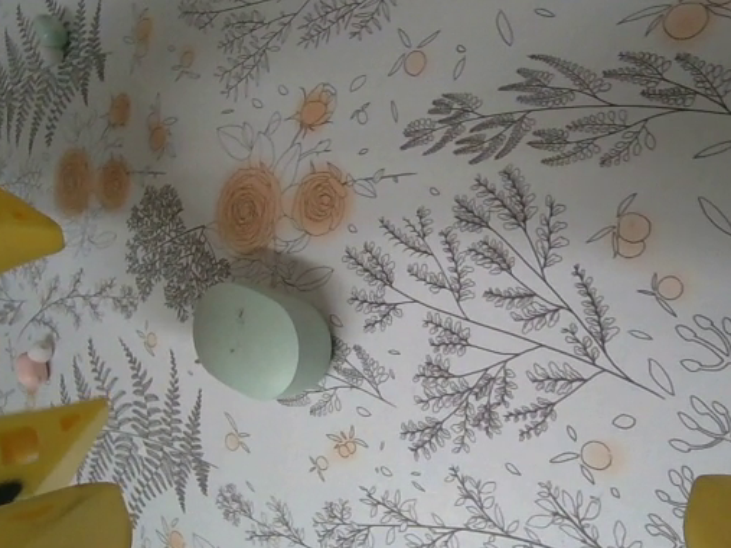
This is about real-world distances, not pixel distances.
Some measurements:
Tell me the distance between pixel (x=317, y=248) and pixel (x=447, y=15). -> Approx. 10 cm.
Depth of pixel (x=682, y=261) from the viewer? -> Approx. 15 cm.
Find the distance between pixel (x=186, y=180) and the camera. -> Approx. 28 cm.
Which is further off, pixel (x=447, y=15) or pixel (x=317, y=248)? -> Pixel (x=317, y=248).
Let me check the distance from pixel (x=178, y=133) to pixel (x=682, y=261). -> Approx. 23 cm.
